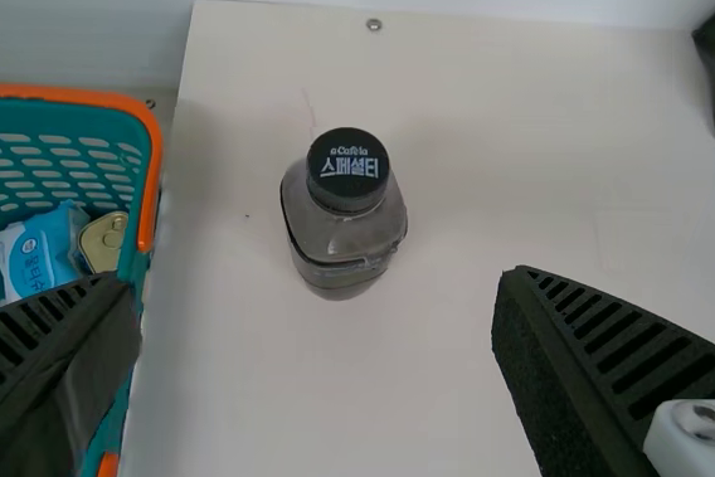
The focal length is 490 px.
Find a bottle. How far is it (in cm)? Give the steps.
Pixel: (344, 229)
Edges: (284, 222), (400, 193)
Apparent size = sqrt((400 - 284)^2 + (222 - 193)^2) = 120 px
Real size ≈ 6.4 cm
Depth = focal length * real size / apparent size = 490 * 6.4 / 120 = 26.1 cm
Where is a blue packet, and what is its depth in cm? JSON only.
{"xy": [42, 254], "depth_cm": 45.2}
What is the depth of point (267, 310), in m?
0.367
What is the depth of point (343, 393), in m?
0.350
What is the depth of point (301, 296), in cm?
37.2
